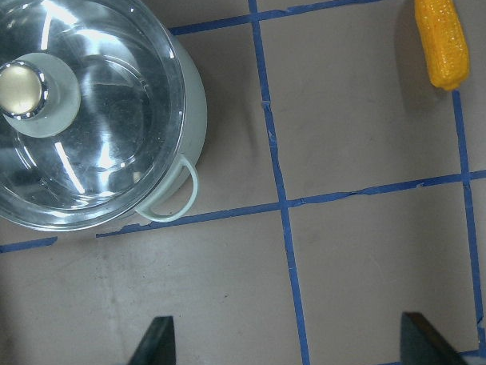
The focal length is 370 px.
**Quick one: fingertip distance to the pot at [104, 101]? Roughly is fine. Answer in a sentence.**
Right now, the pot is 34 centimetres from the gripper tips.

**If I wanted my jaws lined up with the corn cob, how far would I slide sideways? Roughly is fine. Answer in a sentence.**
The TCP must translate sideways to align with the corn cob, by 20 centimetres to the right.

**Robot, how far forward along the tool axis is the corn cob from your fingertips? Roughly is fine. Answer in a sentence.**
The remaining forward travel before the fingers are even with the corn cob is 28 centimetres.

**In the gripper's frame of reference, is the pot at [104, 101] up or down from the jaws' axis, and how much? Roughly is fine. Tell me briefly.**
Shift 13 centimetres up.

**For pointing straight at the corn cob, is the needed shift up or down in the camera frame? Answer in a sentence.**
Going by the hand-eye camera, the hand must shift toward the corn cob up.

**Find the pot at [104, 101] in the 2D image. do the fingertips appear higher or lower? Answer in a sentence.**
In the 2D image, the fingertips appear lower than the pot at [104, 101].

